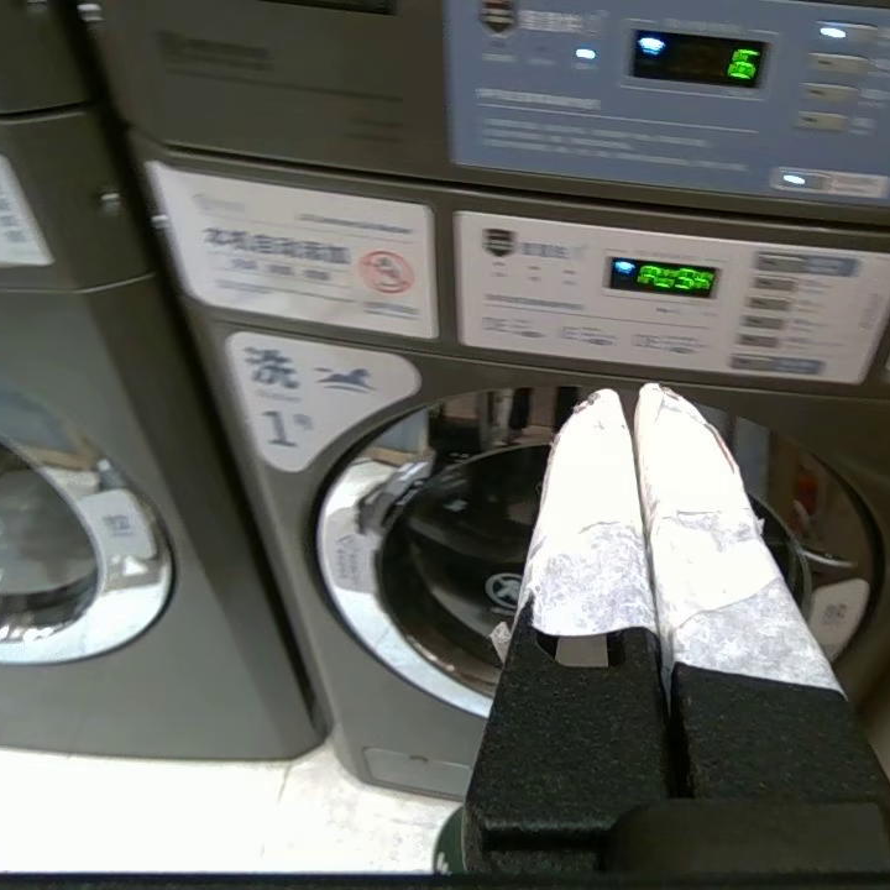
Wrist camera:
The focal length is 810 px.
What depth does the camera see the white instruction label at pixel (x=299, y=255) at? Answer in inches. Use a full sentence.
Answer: The white instruction label at pixel (x=299, y=255) has a depth from the camera of 21.1 inches.
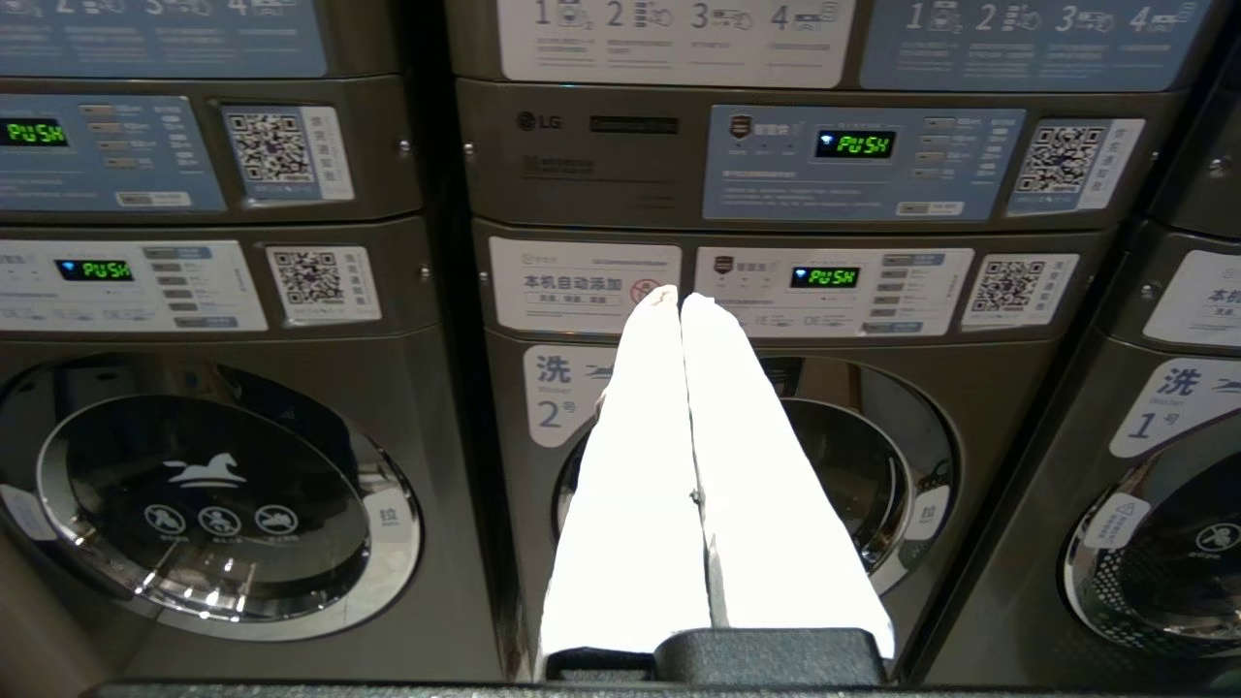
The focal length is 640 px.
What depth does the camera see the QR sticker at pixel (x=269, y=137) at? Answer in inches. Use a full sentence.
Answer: The QR sticker at pixel (x=269, y=137) has a depth from the camera of 22.4 inches.
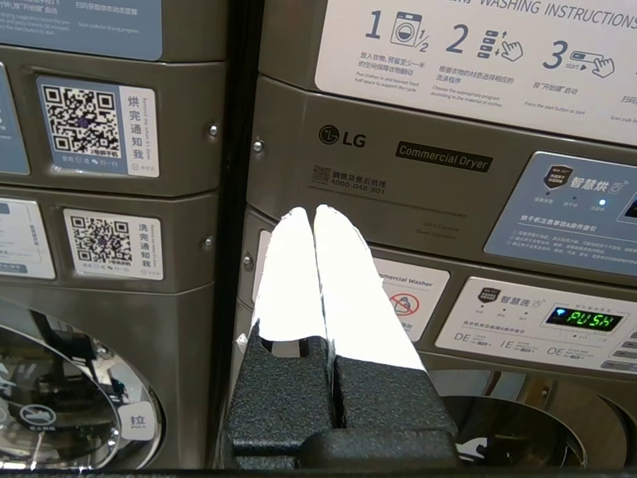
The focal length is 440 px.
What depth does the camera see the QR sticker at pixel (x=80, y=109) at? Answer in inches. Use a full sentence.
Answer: The QR sticker at pixel (x=80, y=109) has a depth from the camera of 14.8 inches.
